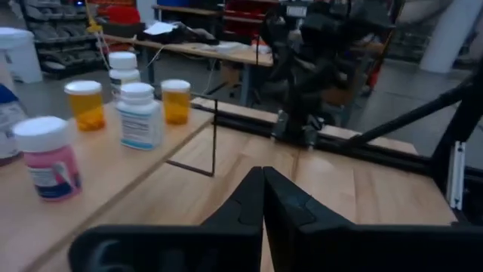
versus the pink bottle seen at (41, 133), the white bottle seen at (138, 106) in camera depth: farther
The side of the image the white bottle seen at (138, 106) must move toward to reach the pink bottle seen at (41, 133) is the left.
